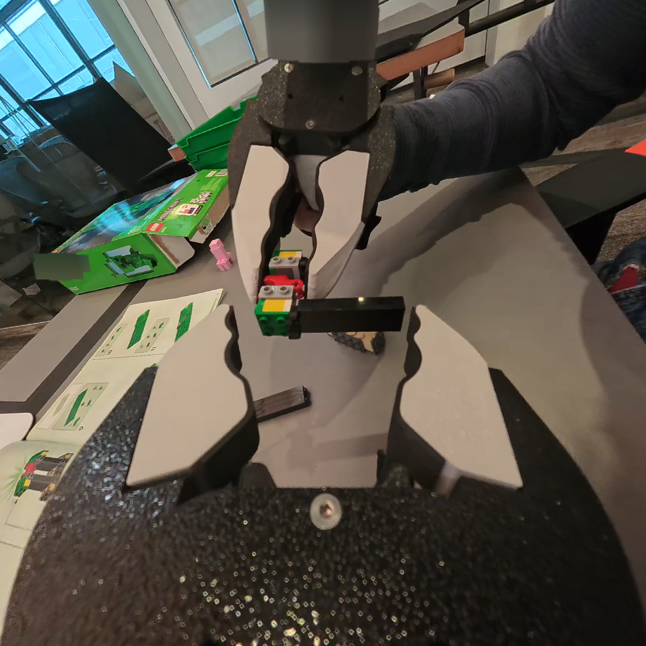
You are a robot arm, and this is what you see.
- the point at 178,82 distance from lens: 129.8 in
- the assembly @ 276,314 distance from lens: 4.8 in
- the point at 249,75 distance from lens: 130.2 in
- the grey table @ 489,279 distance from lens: 9.3 in
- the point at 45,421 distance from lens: 11.9 in
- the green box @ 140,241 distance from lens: 15.9 in
